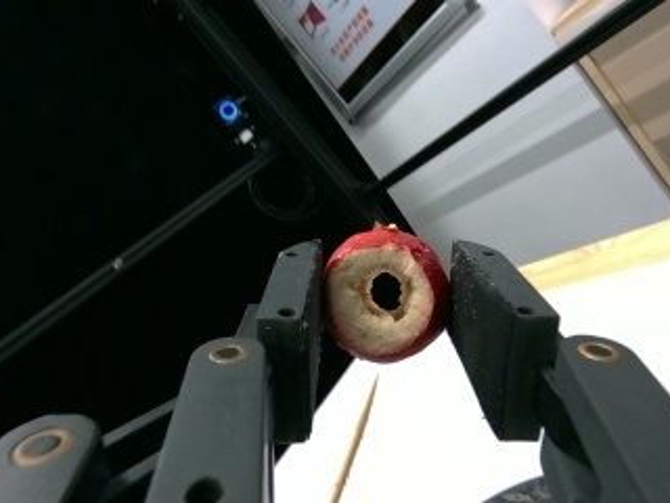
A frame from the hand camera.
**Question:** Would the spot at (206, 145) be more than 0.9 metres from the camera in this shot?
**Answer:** Yes

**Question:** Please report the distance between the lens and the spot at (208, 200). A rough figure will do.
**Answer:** I'd say 1.4 metres.

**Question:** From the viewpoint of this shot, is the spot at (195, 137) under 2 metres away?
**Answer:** Yes

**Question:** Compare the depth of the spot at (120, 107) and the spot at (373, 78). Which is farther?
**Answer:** It's the spot at (373, 78).

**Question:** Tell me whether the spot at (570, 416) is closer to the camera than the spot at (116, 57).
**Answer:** Yes

